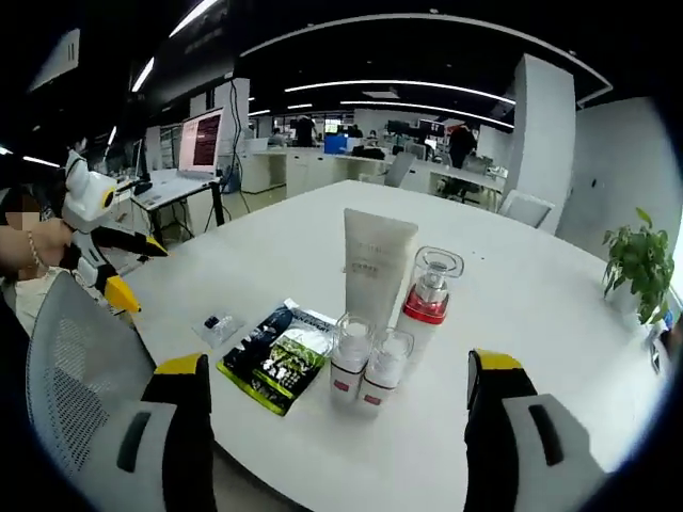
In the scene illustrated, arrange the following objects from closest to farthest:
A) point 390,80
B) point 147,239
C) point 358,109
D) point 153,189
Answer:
point 147,239, point 153,189, point 390,80, point 358,109

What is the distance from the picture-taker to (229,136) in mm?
3643

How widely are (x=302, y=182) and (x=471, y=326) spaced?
2929 millimetres

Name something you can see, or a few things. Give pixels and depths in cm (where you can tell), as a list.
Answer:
- white tube (377, 261): 18.3 cm
- red collar (428, 299): 16.5 cm
- white oval table (512, 320): 31.0 cm
- grey mesh chair (63, 363)

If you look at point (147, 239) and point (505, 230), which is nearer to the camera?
point (147, 239)

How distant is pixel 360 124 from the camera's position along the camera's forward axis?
5.421 m

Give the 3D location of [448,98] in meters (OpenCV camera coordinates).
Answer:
(2.942, -4.202, 4.365)

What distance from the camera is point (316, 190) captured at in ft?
3.307

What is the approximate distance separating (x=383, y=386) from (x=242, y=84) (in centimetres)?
580.3

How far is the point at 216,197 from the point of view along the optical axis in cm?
80.0

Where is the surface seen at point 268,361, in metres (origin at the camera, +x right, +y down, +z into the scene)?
(-0.087, 0.130, 0.252)

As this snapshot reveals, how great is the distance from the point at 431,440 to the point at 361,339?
15.6cm

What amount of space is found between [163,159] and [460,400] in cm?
622.9

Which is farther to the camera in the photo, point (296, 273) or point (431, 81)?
point (431, 81)

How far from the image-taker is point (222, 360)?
247 millimetres

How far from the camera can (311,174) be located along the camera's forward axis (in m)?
2.796

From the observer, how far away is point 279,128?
16.511 ft

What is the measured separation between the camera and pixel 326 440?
172 mm
